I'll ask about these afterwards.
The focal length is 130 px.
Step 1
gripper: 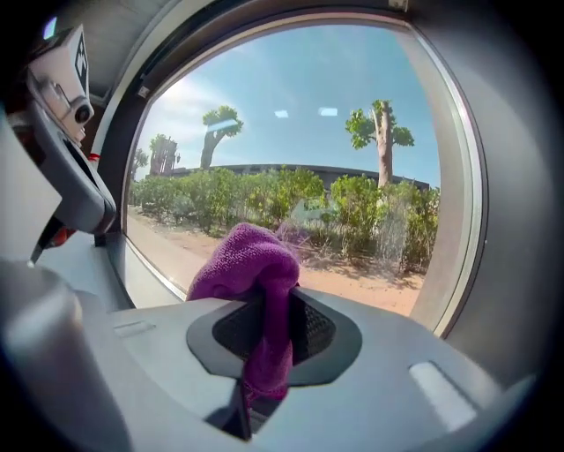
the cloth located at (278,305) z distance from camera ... 88 mm
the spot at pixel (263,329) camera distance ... 88 mm
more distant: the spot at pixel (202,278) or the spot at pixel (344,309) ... The spot at pixel (202,278)
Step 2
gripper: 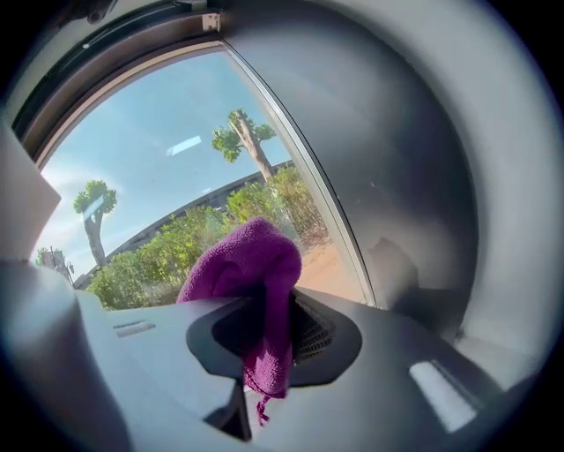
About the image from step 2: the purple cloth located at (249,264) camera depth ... 89 mm
